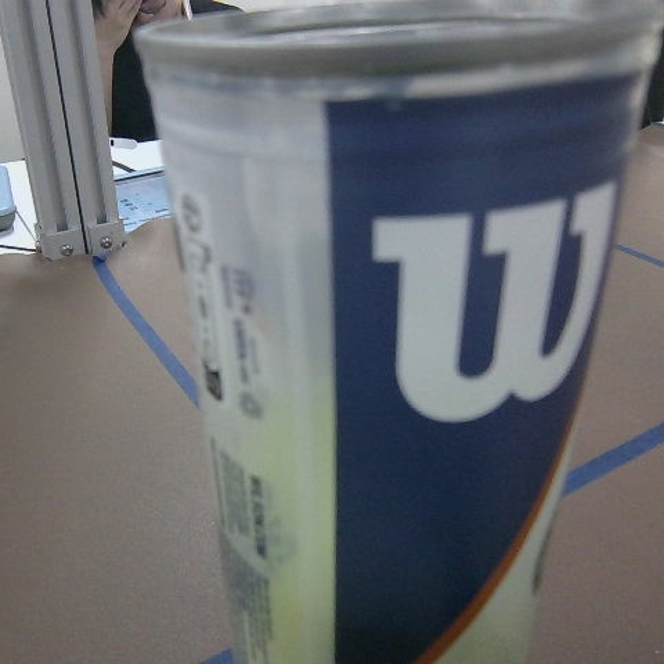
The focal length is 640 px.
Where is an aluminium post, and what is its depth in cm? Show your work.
Pixel: (71, 140)
Opposite edges: (21, 133), (105, 117)
Span in pixels = sqrt((105 - 21)**2 + (133 - 117)**2) = 86 px
Actual span ~ 6.2 cm
Distance from the camera = focal length * actual span / span in pixels = 640 * 6.2 / 86 = 46.1 cm
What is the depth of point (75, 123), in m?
0.480
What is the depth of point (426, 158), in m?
0.089
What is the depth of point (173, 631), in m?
0.244
